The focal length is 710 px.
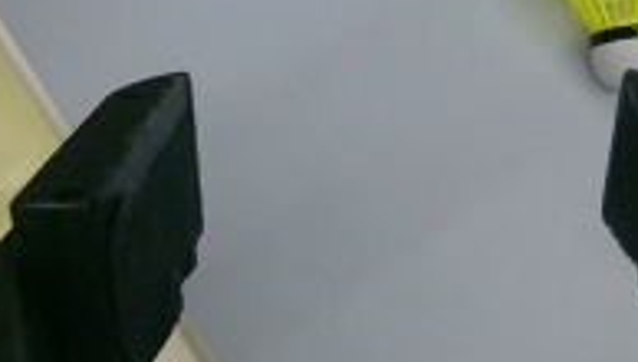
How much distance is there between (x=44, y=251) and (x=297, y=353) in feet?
0.635

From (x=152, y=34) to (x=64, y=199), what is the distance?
24.4 cm

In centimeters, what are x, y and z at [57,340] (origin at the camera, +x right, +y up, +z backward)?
(-2.8, -1.7, -7.8)

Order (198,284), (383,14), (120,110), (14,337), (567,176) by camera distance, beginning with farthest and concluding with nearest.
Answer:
(383,14), (567,176), (198,284), (120,110), (14,337)

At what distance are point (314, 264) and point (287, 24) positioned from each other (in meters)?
0.109

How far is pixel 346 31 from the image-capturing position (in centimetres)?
31.3

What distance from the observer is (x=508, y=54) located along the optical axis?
1.029ft

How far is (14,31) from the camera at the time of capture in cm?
30.3

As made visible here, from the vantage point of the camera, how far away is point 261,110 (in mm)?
295

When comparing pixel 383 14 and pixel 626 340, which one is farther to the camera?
pixel 383 14

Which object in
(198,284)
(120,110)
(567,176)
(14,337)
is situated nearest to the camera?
(14,337)

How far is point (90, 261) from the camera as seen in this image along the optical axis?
75 millimetres

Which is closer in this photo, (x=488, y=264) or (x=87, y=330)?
(x=87, y=330)

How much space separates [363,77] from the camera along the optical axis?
30.4cm

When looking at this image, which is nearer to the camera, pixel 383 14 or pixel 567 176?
pixel 567 176

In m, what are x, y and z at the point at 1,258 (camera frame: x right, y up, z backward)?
(-0.033, -0.008, -0.075)

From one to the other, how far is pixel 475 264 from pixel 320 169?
71mm

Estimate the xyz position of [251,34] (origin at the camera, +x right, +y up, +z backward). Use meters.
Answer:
(-0.029, 0.064, -0.309)

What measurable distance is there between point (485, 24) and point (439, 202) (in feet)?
0.298

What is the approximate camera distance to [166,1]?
12.34 inches

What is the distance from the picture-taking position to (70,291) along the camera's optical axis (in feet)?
0.250

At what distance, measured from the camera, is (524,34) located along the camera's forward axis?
318mm

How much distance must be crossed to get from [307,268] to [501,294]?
0.075 metres
